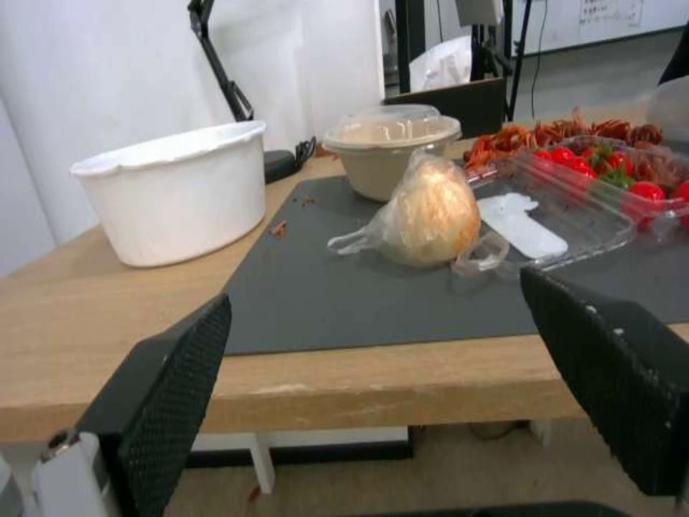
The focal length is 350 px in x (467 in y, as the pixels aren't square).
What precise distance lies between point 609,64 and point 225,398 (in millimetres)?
3110

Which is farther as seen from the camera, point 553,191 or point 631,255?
point 553,191

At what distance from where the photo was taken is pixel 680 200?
246 mm

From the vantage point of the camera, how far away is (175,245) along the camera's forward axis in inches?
15.06

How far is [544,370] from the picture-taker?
0.183m

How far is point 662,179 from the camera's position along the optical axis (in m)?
0.323

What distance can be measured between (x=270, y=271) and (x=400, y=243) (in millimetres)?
131

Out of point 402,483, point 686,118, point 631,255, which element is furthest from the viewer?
point 402,483

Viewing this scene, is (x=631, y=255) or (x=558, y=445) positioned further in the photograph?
(x=558, y=445)

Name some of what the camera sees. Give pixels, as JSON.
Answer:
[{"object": "clear plastic tray", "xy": [567, 208]}]

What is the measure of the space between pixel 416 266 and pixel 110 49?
0.851 m

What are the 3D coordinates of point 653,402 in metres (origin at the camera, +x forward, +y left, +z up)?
(0.068, -0.061, -0.020)

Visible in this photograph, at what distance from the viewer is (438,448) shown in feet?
3.637

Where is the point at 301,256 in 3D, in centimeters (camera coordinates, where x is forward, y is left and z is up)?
(35.2, 4.3, 0.6)

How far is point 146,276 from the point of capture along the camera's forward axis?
1.248ft

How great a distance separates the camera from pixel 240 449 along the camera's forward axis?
3.965 ft

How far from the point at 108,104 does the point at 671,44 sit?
325.3 cm

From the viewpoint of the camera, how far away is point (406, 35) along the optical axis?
2.856 feet
